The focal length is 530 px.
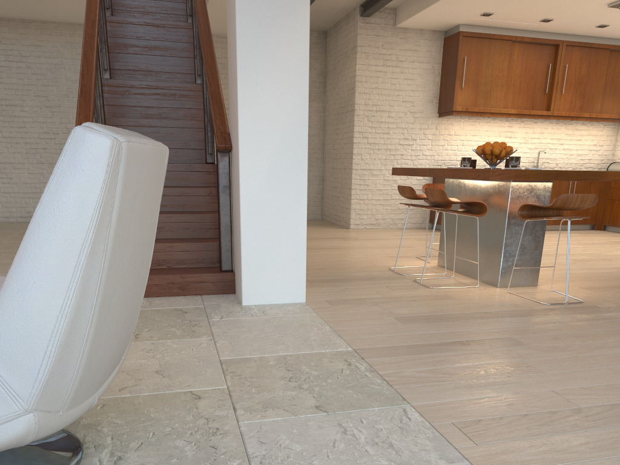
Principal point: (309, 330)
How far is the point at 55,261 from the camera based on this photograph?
115 cm

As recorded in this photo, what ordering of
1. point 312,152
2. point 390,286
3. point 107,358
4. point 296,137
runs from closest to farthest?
point 107,358 < point 296,137 < point 390,286 < point 312,152

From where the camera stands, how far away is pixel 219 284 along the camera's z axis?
12.7 ft

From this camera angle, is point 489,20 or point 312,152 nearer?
point 489,20

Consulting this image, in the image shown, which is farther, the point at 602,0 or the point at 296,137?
the point at 602,0

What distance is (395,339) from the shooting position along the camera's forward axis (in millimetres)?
2945

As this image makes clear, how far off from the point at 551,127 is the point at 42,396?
363 inches

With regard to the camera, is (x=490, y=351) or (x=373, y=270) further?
(x=373, y=270)

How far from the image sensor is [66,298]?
3.89 ft

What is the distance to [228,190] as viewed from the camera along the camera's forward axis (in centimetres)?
374

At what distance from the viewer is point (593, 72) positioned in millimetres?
7939

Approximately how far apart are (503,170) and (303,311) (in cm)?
169

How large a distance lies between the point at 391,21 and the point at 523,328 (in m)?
6.03

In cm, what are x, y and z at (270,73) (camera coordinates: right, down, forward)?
(-24, -157, 322)

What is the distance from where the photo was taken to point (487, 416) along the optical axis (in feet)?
6.71

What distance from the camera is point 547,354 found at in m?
2.75

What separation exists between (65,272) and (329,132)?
27.4 ft

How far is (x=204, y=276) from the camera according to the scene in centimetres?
382

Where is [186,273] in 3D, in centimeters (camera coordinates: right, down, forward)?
(-89, -41, 380)

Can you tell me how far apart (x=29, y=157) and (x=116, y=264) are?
8176mm

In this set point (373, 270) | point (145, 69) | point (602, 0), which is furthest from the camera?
point (602, 0)

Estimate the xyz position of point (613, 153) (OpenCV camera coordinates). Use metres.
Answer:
(5.12, -3.00, 8.92)

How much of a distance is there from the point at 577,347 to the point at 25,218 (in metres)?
8.28
